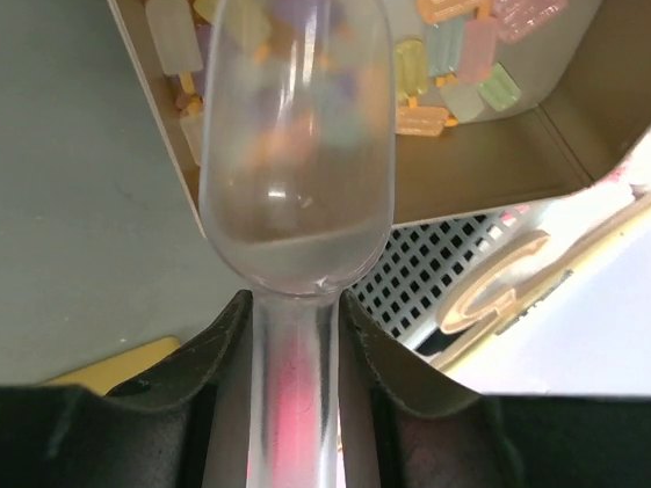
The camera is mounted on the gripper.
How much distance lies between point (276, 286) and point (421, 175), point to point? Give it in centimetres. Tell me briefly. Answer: distance from point (276, 286) to point (421, 175) is roughly 11.8 cm
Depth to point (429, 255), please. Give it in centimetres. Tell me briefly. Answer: Looking through the camera, point (429, 255) is about 29.8 cm away.
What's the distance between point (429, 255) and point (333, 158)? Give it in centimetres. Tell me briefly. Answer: In the real scene, point (429, 255) and point (333, 158) are separated by 17.2 cm, point to point.
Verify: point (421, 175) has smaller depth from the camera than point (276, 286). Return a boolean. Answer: False
